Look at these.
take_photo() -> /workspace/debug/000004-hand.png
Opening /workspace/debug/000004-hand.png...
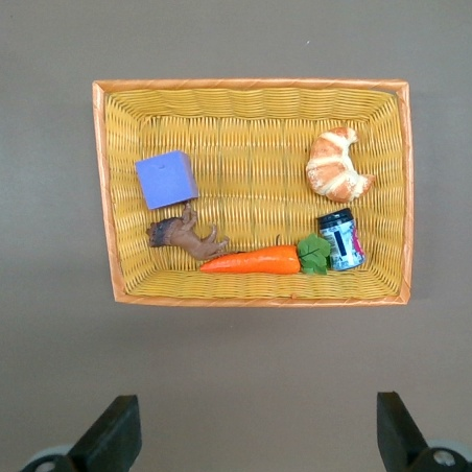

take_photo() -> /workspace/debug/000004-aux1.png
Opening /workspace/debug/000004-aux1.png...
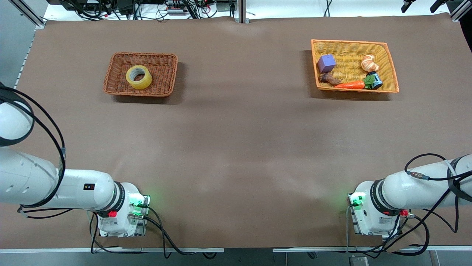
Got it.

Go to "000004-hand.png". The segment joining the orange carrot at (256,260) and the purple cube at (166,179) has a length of 15.8 centimetres.
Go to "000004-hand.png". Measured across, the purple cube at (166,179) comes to 6.6 centimetres.
